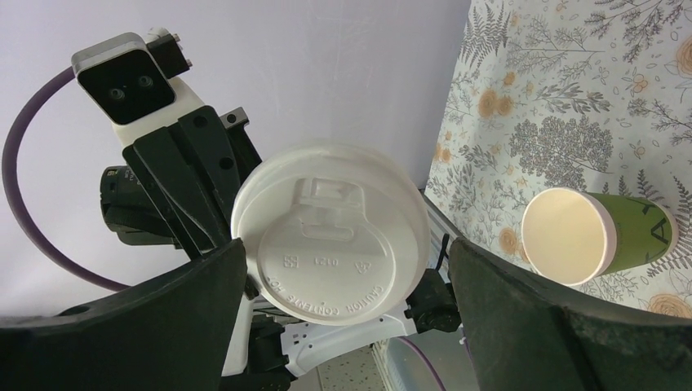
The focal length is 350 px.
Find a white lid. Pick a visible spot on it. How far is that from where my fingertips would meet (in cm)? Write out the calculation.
Where the fingertips would meet: at (347, 242), depth ≈ 14.9 cm
White lid: at (330, 217), depth ≈ 14.3 cm
Forward = object depth - fingertip depth = 14.3 - 14.9 = -0.6 cm
Right of the fingertips ≈ -0.7 cm
Down from the fingertips ≈ -1.1 cm
Straight-line distance = √(forward² + right² + down²) = √((-0.6)² + (-0.7)² + (-1.1)²) = 1.4 cm
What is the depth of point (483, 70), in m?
0.573
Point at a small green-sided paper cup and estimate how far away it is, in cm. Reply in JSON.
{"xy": [594, 234], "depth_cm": 28.6}
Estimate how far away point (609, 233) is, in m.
0.275
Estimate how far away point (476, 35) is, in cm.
58.6
